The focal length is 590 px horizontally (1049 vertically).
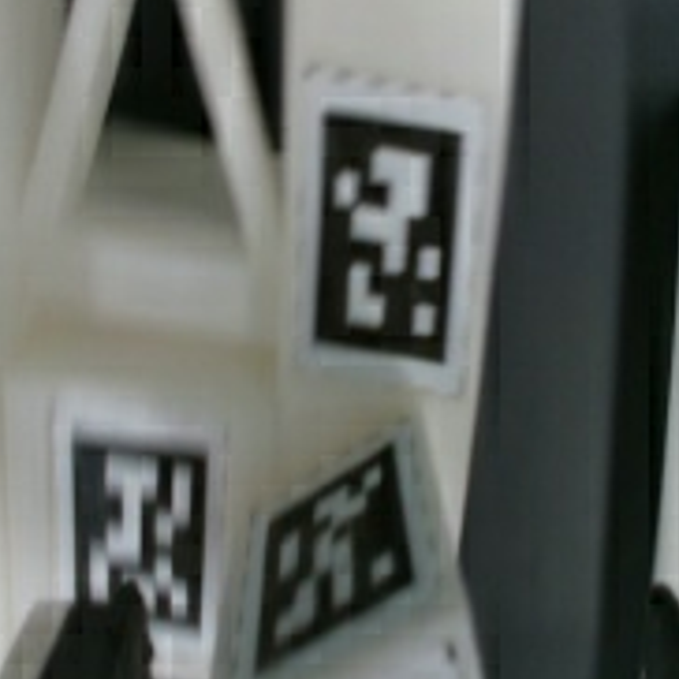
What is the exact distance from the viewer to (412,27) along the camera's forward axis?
4.73 inches

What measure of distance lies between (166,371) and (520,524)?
5.32 inches

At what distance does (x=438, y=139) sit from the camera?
0.123 meters

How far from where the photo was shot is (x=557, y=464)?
20.9 centimetres

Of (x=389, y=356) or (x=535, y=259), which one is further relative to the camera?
(x=535, y=259)

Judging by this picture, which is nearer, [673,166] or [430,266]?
[430,266]

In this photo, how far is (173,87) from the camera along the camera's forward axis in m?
0.174

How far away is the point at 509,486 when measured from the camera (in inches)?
8.27

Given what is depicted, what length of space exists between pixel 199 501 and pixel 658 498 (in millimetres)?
168

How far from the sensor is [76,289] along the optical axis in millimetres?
138

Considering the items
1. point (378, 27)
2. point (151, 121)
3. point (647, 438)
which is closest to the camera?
point (378, 27)

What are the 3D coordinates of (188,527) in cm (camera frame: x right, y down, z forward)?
(-3.5, 2.5, 13.8)

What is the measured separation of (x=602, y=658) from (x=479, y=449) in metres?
0.074

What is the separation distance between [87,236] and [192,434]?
35mm

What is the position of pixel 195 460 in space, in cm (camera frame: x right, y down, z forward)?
(-3.3, 1.6, 13.6)

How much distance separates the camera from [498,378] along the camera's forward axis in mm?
201

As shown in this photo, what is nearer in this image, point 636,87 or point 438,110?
point 438,110

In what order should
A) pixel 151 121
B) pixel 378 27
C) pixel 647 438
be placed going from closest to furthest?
pixel 378 27 → pixel 151 121 → pixel 647 438

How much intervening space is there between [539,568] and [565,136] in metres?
0.090

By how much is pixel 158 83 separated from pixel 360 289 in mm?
82

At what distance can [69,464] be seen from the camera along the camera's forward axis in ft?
0.449

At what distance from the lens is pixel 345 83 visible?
122 mm

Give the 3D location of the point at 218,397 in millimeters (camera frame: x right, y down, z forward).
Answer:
(-27, 7, 135)
